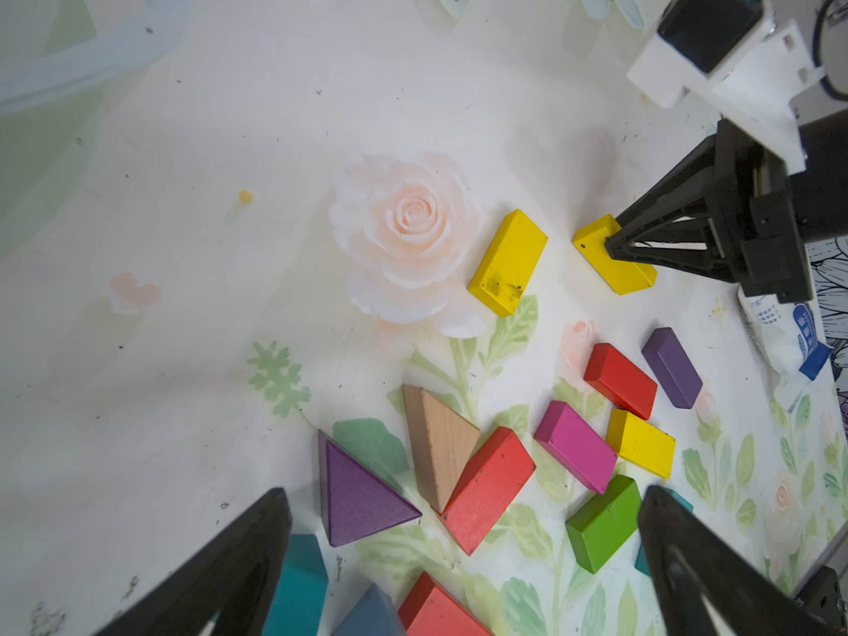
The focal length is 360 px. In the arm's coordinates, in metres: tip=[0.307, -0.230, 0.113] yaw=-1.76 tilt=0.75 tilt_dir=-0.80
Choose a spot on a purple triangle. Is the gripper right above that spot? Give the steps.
Purple triangle: pixel (356, 496)
Spot straight below the gripper: (375, 433)
Error right in the image ≈ -0.015 m
Error up in the image ≈ -0.019 m
Image right, in the arm's axes = (cos(yaw), sin(yaw)) = (cos(-1.76), sin(-1.76)) = (-0.188, -0.982)
Image up, in the arm's axes = (-sin(yaw), cos(yaw)) = (0.982, -0.188)
Move = error right × image right + error up × image up = -0.015 × (-0.188, -0.982) + (-0.019) × (0.982, -0.188) = (-0.016, 0.018) m
New position = tip + move = (0.307, -0.230) + (-0.016, 0.018) = (0.291, -0.212) m
Length of the move = √((-0.016)² + 0.018²) = 0.024 m
Lined up (within 0.02 m)? 0.024 ≥ 0.02, so no
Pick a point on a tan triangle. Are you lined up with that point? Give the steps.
Tan triangle: pixel (440, 440)
Spot straight below the gripper: (375, 433)
Error right in the image ≈ 0.025 m
Error up in the image ≈ -0.001 m
Image right, in the arm's axes = (cos(yaw), sin(yaw)) = (cos(-1.76), sin(-1.76)) = (-0.188, -0.982)
Image up, in the arm's axes = (-sin(yaw), cos(yaw)) = (0.982, -0.188)
Move = error right × image right + error up × image up = 0.025 × (-0.188, -0.982) + (-0.001) × (0.982, -0.188) = (-0.006, -0.024) m
New position = tip + move = (0.307, -0.230) + (-0.006, -0.024) = (0.301, -0.254) m
Length of the move = √((-0.006)² + (-0.024)²) = 0.025 m
Lined up (within 0.02 m)? 0.025 ≥ 0.02, so no
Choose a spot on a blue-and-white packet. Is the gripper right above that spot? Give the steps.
Blue-and-white packet: pixel (785, 341)
Spot straight below the gripper: (375, 433)
Error right in the image ≈ 0.406 m
Error up in the image ≈ 0.048 m
Image right, in the arm's axes = (cos(yaw), sin(yaw)) = (cos(-1.76), sin(-1.76)) = (-0.188, -0.982)
Image up, in the arm's axes = (-sin(yaw), cos(yaw)) = (0.982, -0.188)
Move = error right × image right + error up × image up = 0.406 × (-0.188, -0.982) + 0.048 × (0.982, -0.188) = (-0.029, -0.408) m
New position = tip + move = (0.307, -0.230) + (-0.029, -0.408) = (0.278, -0.638) m
Length of the move = √((-0.029)² + (-0.408)²) = 0.409 m
Lined up (within 0.02 m)? 0.409 ≥ 0.02, so no
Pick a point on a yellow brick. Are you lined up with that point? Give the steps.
Yellow brick: pixel (613, 264)
Spot straight below the gripper: (375, 433)
Error right in the image ≈ 0.178 m
Error up in the image ≈ 0.102 m
Image right, in the arm's axes = (cos(yaw), sin(yaw)) = (cos(-1.76), sin(-1.76)) = (-0.188, -0.982)
Image up, in the arm's axes = (-sin(yaw), cos(yaw)) = (0.982, -0.188)
Move = error right × image right + error up × image up = 0.178 × (-0.188, -0.982) + 0.102 × (0.982, -0.188) = (0.067, -0.194) m
New position = tip + move = (0.307, -0.230) + (0.067, -0.194) = (0.374, -0.424) m
Length of the move = √(0.067² + (-0.194)²) = 0.205 m
Lined up (within 0.02 m)? 0.205 ≥ 0.02, so no
